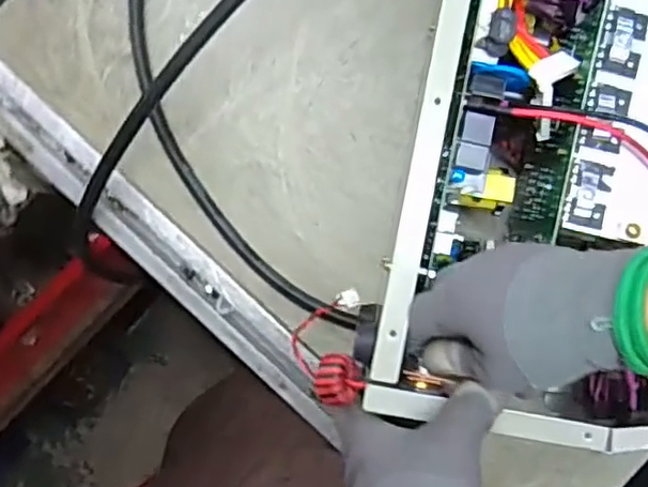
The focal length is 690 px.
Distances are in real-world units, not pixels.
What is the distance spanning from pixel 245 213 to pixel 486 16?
0.804 ft

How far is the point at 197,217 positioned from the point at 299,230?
0.255ft

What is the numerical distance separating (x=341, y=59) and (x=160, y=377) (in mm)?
922

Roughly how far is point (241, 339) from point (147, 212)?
122 mm

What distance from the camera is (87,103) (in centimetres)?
56.9

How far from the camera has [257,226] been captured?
0.553m

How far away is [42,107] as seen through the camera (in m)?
0.579

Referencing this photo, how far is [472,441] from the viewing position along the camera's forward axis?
0.342 m

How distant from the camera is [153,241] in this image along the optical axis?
56.9cm

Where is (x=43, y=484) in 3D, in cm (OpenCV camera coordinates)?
(-48.6, 43.5, 134.8)

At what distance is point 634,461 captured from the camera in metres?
0.509

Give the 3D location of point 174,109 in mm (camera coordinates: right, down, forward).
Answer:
(-107, -101, 564)

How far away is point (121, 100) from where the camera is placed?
0.561 m

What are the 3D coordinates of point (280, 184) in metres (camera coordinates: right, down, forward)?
(-0.028, -0.045, 0.552)

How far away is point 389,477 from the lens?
345mm

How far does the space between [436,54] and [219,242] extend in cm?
24.1

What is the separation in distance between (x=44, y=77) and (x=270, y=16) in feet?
0.570

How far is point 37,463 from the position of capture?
1.351 m
